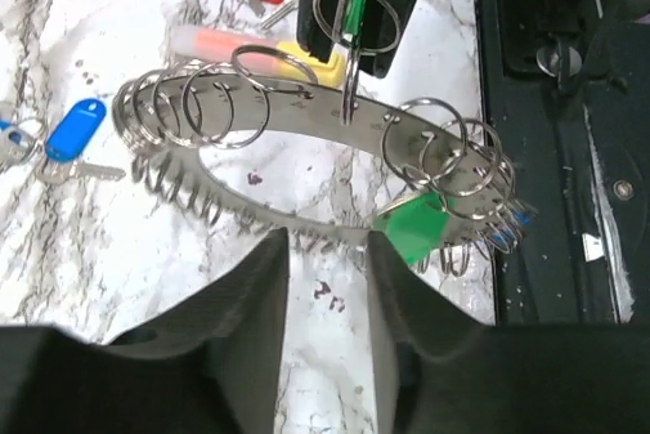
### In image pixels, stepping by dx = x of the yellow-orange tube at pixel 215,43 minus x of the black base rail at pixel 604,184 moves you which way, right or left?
Left.

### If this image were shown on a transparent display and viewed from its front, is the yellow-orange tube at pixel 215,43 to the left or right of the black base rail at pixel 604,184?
Left.

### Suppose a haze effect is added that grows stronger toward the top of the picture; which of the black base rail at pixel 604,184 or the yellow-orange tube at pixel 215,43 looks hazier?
The yellow-orange tube.

